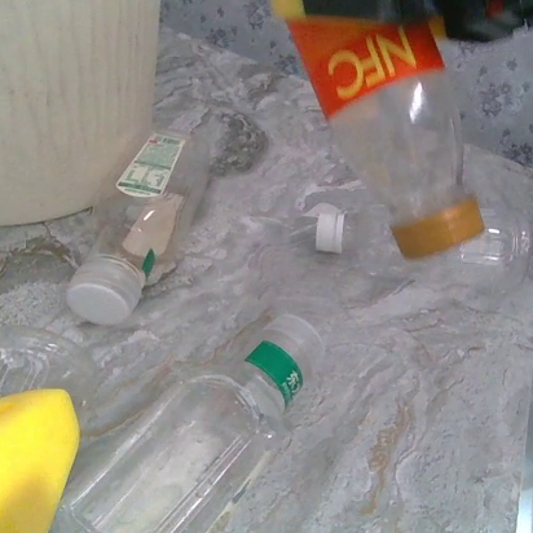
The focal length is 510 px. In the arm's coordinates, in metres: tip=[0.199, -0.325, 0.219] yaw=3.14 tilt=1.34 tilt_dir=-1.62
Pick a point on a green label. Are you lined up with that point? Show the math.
Green label: pixel (276, 370)
Spot straight below the gripper: below the image
Offset right in the image ≈ 0.001 m
Offset up in the image ≈ 0.114 m
Image right, in the arm's axes = (cos(yaw), sin(yaw)) = (cos(3.14), sin(3.14)) = (-1.000, 0.002)
Image up, in the arm's axes = (-sin(yaw), cos(yaw)) = (-0.002, -1.000)
Move = offset right × image right + offset up × image up = 0.001 × (-1.000, 0.002) + 0.114 × (-0.002, -1.000) = (-0.001, -0.114) m
Goal = tip + move = (0.199, -0.325) + (-0.001, -0.114) = (0.198, -0.439) m
Distance to move = √((-0.001)² + (-0.114)²) = 0.114 m
Lined up (within 0.02 m)? 0.114 ≥ 0.02, so no
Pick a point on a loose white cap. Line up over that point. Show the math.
Loose white cap: pixel (327, 228)
Spot straight below the gripper: below the image
Offset right in the image ≈ 0.033 m
Offset up in the image ≈ 0.259 m
Image right, in the arm's axes = (cos(yaw), sin(yaw)) = (cos(3.14), sin(3.14)) = (-1.000, 0.002)
Image up, in the arm's axes = (-sin(yaw), cos(yaw)) = (-0.002, -1.000)
Move = offset right × image right + offset up × image up = 0.033 × (-1.000, 0.002) + 0.259 × (-0.002, -1.000) = (-0.034, -0.259) m
Goal = tip + move = (0.199, -0.325) + (-0.034, -0.259) = (0.165, -0.584) m
Distance to move = √((-0.034)² + (-0.259)²) = 0.261 m
Lined up already (within 0.02 m)? 0.261 ≥ 0.02, so no
